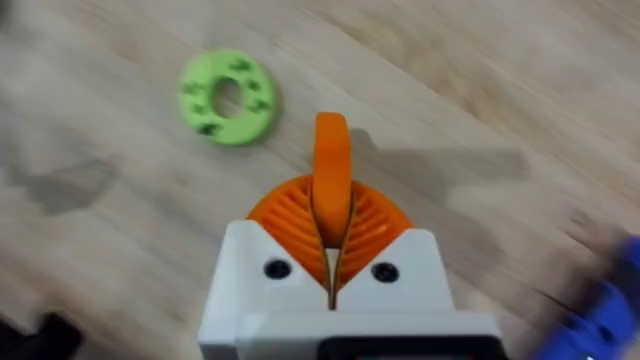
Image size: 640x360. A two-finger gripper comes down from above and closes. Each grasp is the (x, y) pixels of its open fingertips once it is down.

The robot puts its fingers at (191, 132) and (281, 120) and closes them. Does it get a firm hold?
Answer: Yes

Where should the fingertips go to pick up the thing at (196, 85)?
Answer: [[230, 105], [255, 48]]

